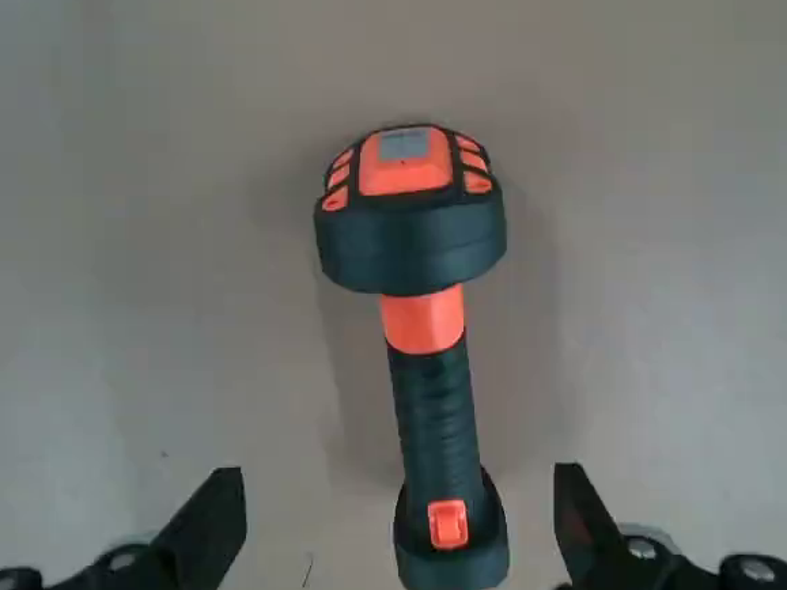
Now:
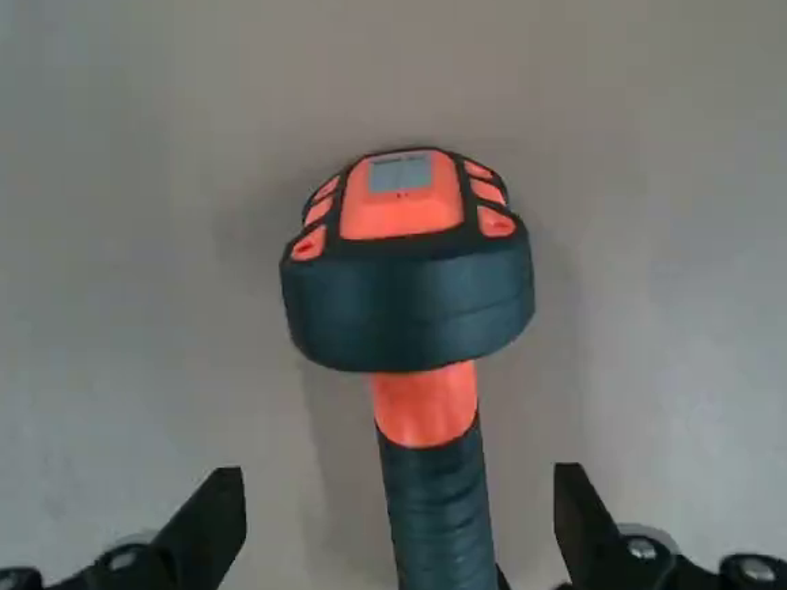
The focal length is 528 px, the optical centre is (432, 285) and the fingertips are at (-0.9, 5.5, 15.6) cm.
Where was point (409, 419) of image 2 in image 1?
[411, 332]
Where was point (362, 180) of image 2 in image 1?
[373, 150]
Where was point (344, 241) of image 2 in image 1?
[362, 196]
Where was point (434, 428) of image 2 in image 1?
[431, 339]
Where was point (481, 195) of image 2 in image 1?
[467, 162]
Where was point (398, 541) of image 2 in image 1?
[403, 430]
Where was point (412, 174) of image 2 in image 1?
[413, 146]
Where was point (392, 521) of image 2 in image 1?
[398, 414]
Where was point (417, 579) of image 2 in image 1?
[418, 457]
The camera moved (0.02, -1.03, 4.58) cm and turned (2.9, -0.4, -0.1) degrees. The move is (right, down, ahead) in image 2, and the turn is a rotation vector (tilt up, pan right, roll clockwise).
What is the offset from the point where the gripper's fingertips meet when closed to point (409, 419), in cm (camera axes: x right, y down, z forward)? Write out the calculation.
In image 1: (411, 332)
Lens distortion: small
Without the rotation = (411, 332) rotated by (-2.9, 0.4, 0.1) degrees = (414, 359)
Shift in y = 359 − 419 = -60 px
Pixels from centre = 359 − 285 = 74 px
Depth = (focal length × move down − pixels from centre × move ahead) / shift = (528 × (-1.03) − 74 × 4.58) / (-60) = (-543.84 − 338.92) / (-60) = -882.76 / (-60) = 14.7 cm
Right of the camera = (x − centre x) × depth / focal length = (409 − 432) × 14.7 / 528 = -0.6 cm
Down from the camera = (y − centre y) × depth / focal length = (419 − 285) × 14.7 / 528 = 3.7 cm
From the fingertips = (right, down, depth) − fingertips = (-0.6, 3.7, 14.7) − (-0.9, 5.5, 15.6) = (0.3, -1.8, -0.9) cm
If I closed now, would that point be between the fingertips? maybe
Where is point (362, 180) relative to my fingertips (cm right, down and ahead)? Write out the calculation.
In image 1: (373, 150)
Lens distortion: small
Without the rotation = (373, 150) rotated by (-2.9, 0.4, 0.1) degrees = (378, 178)
Shift in x = 378 − 362 = 16 px
Pixels from centre = 378 − 432 = -54 px
Depth = (focal length × move right − pixels from centre × move ahead) / shift = (528 × 0.02 − (-54) × 4.58) / 16 = (10.56 − (-247.32)) / 16 = 257.88 / 16 = 16.1 cm
Right of the camera = (x − centre x) × depth / focal length = (362 − 432) × 16.1 / 528 = -2.1 cm
Down from the camera = (y − centre y) × depth / focal length = (180 − 285) × 16.1 / 528 = -3.2 cm
From the fingertips = (right, down, depth) − fingertips = (-2.1, -3.2, 16.1) − (-0.9, 5.5, 15.6) = (-1.2, -8.7, 0.5) cm
If I closed now, would that point be between the fingertips? no
